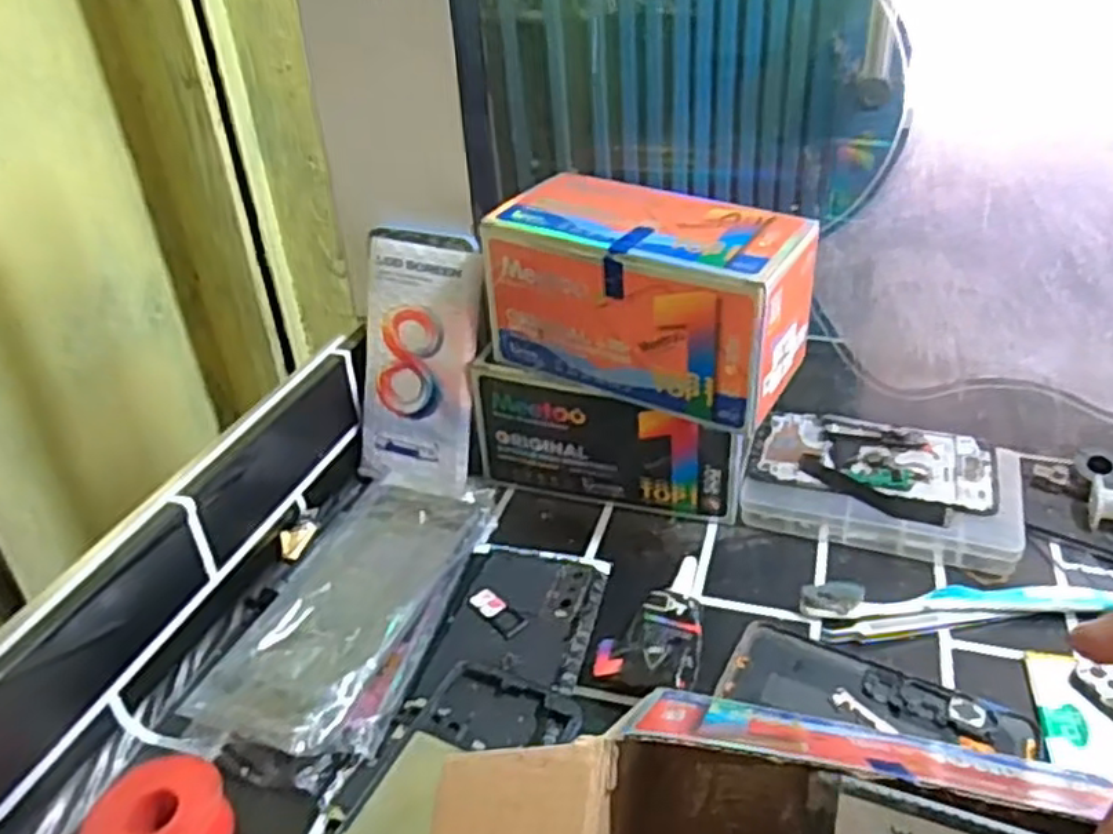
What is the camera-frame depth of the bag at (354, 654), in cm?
47.6
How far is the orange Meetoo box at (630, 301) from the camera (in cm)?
51.6
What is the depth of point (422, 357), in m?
0.549
